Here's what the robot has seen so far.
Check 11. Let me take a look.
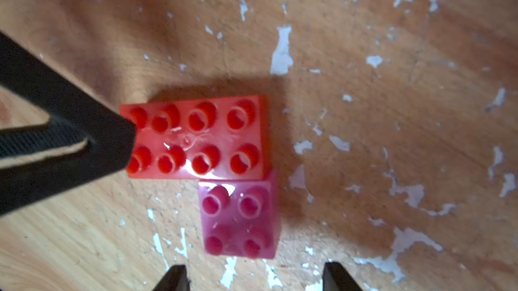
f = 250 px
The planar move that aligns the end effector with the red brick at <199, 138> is 0.024 metres to the left and 0.040 metres up.
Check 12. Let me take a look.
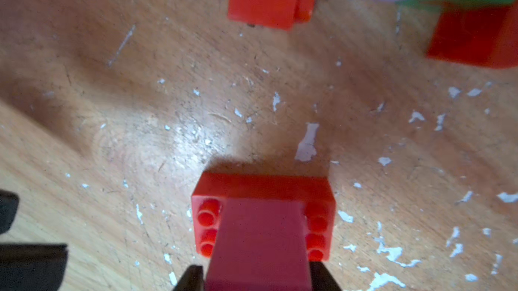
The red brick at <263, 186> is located 0.037 metres from the end effector's fingertips.
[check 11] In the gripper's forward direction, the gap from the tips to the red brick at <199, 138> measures 0.029 metres.
